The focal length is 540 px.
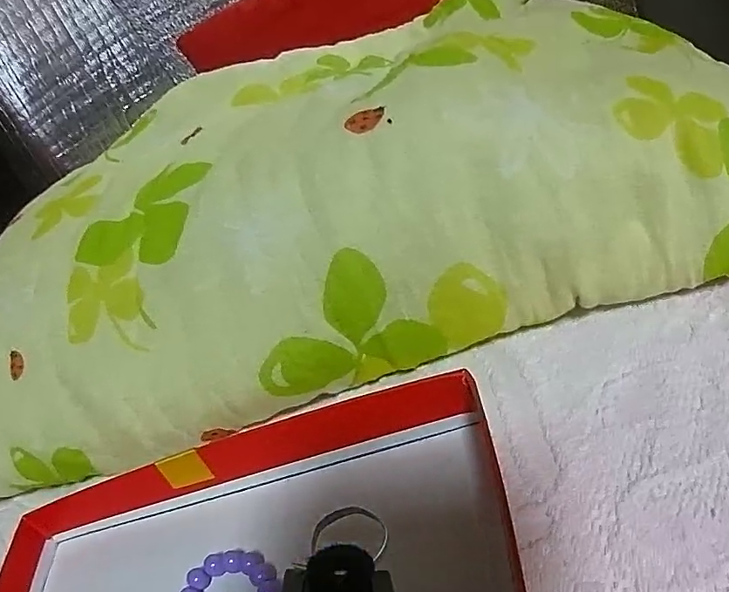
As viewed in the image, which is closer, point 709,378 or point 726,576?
point 726,576

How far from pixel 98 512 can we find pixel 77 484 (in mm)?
77

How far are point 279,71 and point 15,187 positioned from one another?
2.214 ft

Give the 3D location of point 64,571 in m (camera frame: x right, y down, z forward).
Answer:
(-0.164, 0.140, 0.229)

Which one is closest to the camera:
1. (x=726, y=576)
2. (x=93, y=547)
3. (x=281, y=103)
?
(x=726, y=576)

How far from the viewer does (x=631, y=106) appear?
0.715 feet

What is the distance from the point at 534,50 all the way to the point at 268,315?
217 mm

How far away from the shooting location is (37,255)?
326mm

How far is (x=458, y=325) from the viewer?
241mm

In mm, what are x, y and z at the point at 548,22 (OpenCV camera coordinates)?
(134, -212, 347)

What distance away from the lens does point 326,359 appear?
247mm

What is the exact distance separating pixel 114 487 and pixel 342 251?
0.162m

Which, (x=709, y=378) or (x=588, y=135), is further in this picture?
(x=588, y=135)

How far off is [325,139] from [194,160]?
10.9 centimetres

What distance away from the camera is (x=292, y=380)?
0.250 metres

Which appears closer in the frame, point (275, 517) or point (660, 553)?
point (660, 553)

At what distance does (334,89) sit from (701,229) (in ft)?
0.731

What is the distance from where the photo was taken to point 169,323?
0.266 metres

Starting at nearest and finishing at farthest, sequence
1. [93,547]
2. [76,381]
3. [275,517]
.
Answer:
1. [275,517]
2. [93,547]
3. [76,381]

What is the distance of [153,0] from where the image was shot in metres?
0.677

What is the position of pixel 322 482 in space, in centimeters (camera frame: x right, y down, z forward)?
(-1.7, 7.6, 21.0)

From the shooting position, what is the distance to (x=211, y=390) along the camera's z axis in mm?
259

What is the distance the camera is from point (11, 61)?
70.7 centimetres
